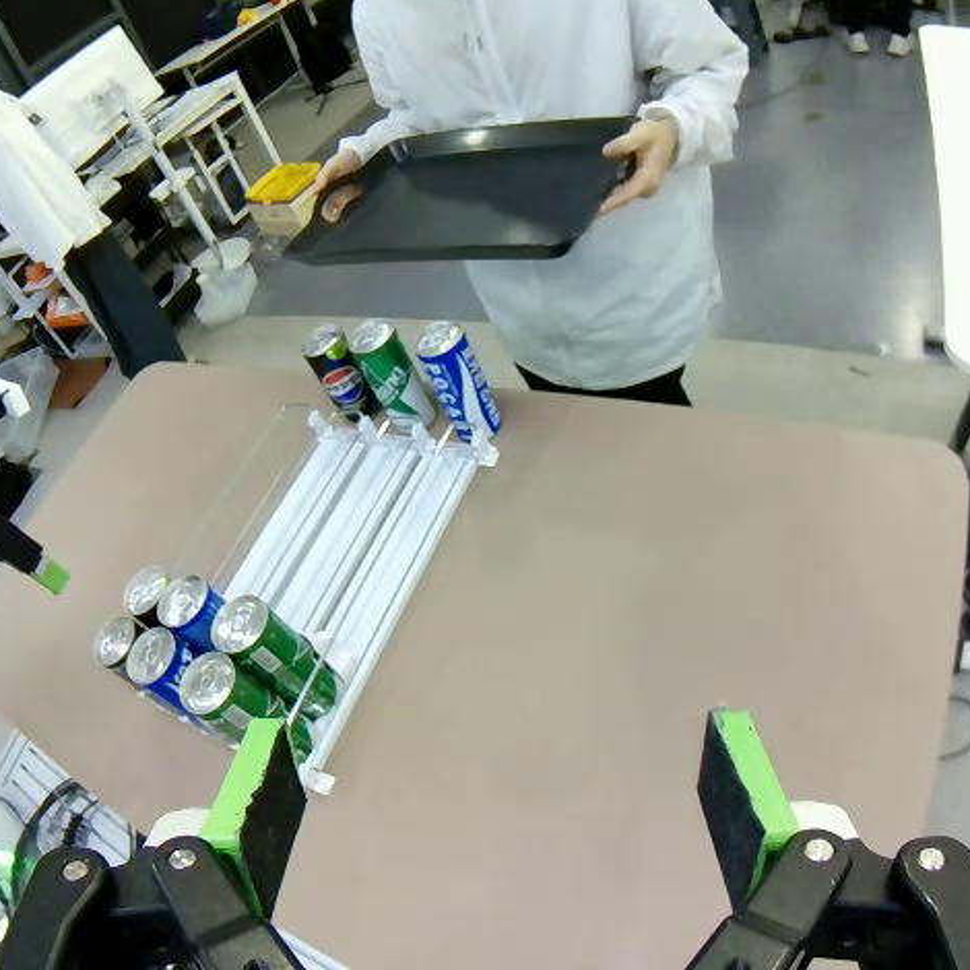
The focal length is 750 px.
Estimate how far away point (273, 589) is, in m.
0.740
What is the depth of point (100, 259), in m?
2.220
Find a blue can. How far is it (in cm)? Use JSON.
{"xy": [188, 607], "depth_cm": 56.7}
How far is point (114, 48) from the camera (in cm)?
232.3
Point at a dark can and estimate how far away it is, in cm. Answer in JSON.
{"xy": [325, 349], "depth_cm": 78.3}
